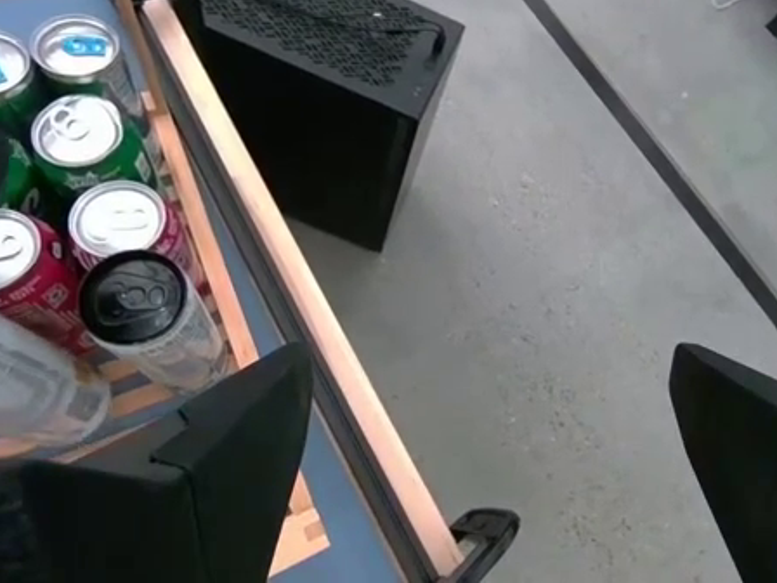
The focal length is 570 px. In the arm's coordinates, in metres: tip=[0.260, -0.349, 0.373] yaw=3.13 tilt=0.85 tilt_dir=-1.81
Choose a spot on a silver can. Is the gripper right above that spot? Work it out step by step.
Silver can: at (75, 42)
Spot straight below the gripper: (335, 506)
Gap right in the image ≈ -0.208 m
Gap up in the image ≈ 0.269 m
Image right, in the arm's axes = (cos(yaw), sin(yaw)) = (cos(3.13), sin(3.13)) = (-1.000, 0.012)
Image up, in the arm's axes = (-sin(yaw), cos(yaw)) = (-0.012, -1.000)
Move = gap right · image right + gap up · image up = -0.208 · (-1.000, 0.012) + 0.269 · (-0.012, -1.000) = (0.205, -0.271) m
Goal = tip + move = (0.260, -0.349) + (0.205, -0.271) = (0.465, -0.620) m
Distance to move = √(0.205² + (-0.271)²) = 0.340 m
Lined up (within 0.02 m)? 0.340 ≥ 0.02, so no
